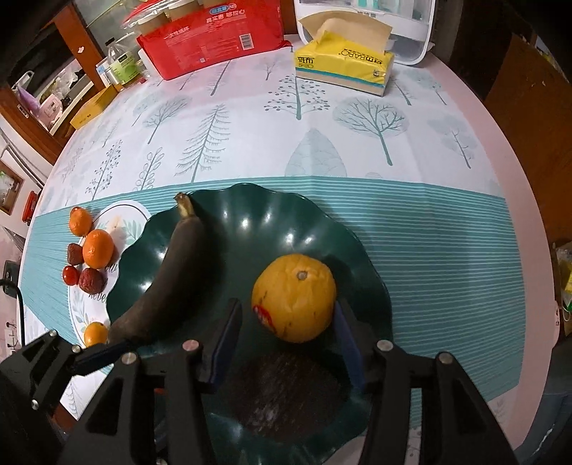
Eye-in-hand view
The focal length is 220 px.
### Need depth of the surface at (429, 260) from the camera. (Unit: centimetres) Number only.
15.7

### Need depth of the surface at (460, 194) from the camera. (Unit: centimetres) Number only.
17.2

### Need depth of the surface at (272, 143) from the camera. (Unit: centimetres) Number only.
21.4

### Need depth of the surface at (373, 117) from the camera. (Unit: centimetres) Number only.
21.5

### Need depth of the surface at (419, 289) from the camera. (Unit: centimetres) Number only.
15.1

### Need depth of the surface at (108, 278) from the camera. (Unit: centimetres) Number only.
18.6

